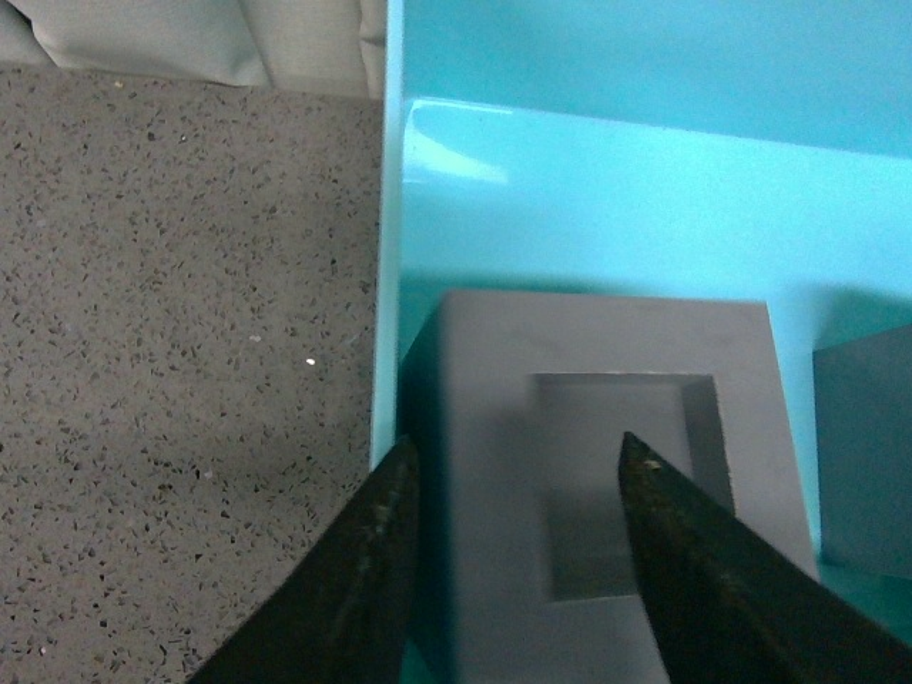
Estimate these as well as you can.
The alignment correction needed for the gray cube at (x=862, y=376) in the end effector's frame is 147 mm to the right and 51 mm down.
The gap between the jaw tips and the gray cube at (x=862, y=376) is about 187 mm.
